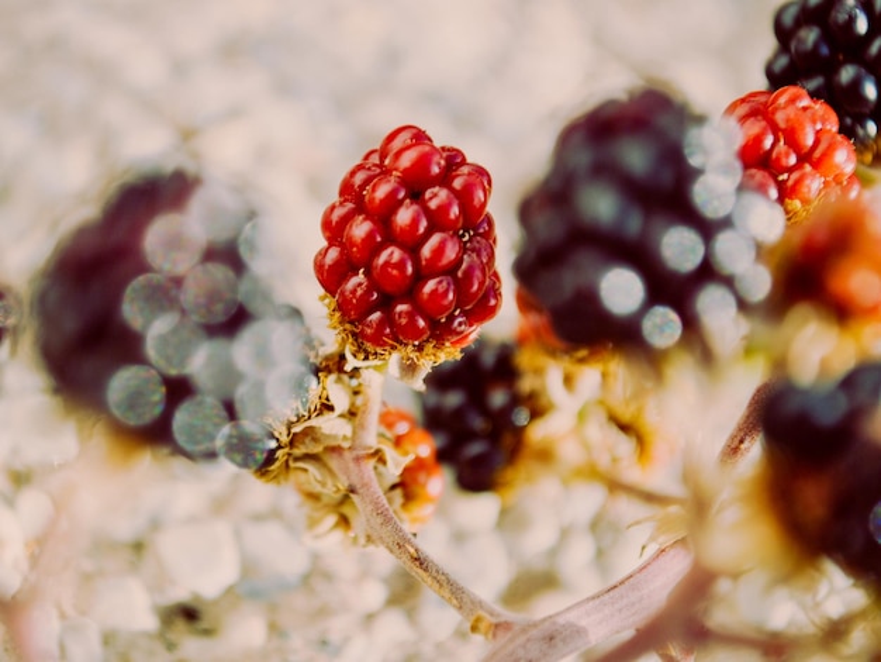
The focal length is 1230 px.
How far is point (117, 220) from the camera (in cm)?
10.1
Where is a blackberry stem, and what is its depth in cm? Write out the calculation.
Position in the image: (390, 524)
Edges: (362, 372), (486, 637)
Span in pixels = √((486 - 362)² + (637 - 372)²) = 293 px
Real span ≈ 2.3 cm
Distance = focal length × real span / span in pixels = 1230 × 2.3 / 293 = 9.7 cm
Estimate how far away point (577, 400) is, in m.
0.120
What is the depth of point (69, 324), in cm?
9.6
